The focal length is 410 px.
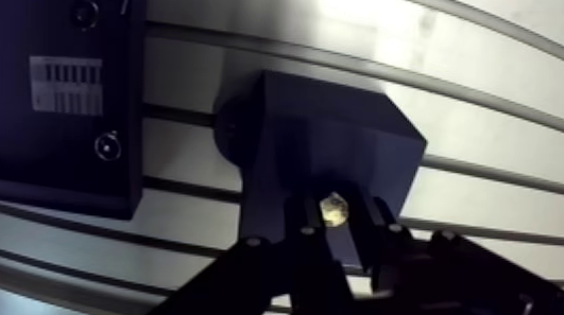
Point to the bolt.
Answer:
[332, 209]

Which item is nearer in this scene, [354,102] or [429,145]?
[354,102]

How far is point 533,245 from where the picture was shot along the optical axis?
0.300 m

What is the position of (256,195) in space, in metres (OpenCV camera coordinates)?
(-0.011, 0.017, 0.180)

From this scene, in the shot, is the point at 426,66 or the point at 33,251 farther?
the point at 33,251

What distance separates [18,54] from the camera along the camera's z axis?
204 mm

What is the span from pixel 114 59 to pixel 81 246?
0.151 m

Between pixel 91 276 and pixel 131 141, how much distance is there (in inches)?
5.54

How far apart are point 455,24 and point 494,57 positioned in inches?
1.43

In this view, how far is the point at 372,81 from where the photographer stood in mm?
233

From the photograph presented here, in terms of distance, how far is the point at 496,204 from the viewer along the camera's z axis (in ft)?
0.907

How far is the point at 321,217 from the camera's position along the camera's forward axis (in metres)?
0.152

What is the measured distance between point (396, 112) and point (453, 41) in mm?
67

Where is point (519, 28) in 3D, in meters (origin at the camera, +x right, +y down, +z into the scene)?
(0.157, -0.085, 0.225)

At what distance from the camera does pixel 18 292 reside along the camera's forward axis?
0.284m

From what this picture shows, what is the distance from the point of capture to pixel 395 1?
0.212 metres

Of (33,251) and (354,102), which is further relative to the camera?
(33,251)

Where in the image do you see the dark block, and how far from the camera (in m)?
(345, 140), 0.173 m

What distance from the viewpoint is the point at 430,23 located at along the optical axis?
0.218m
